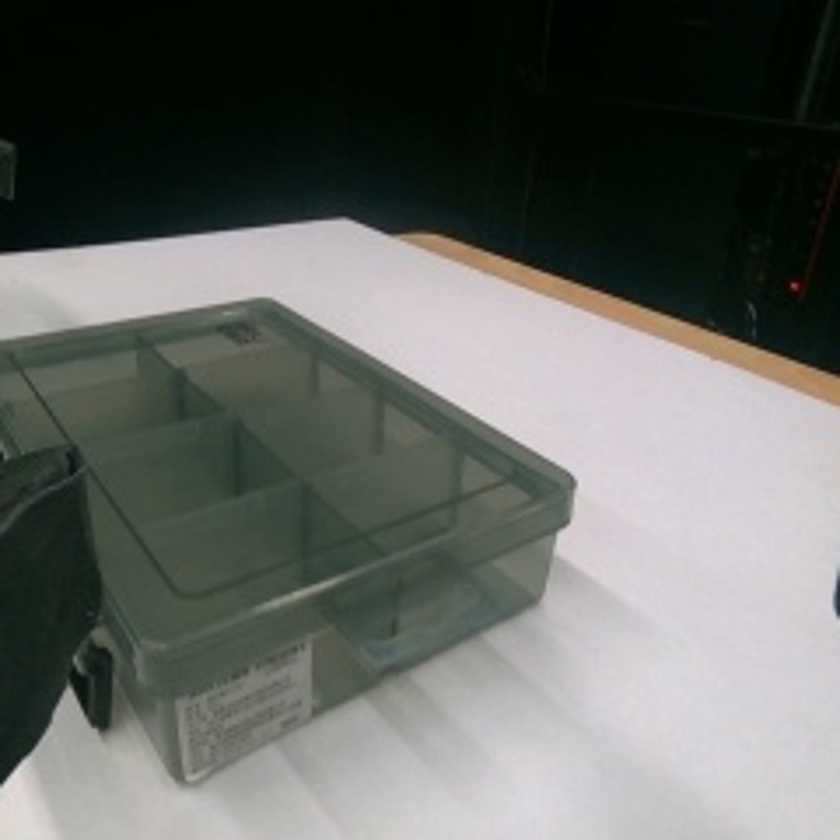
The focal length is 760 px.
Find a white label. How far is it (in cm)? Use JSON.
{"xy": [253, 705], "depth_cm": 18.3}
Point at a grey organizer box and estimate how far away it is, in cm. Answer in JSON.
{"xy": [327, 523], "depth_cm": 22.0}
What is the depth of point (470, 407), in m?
0.371
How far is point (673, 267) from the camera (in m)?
1.721
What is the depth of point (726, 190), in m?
1.654
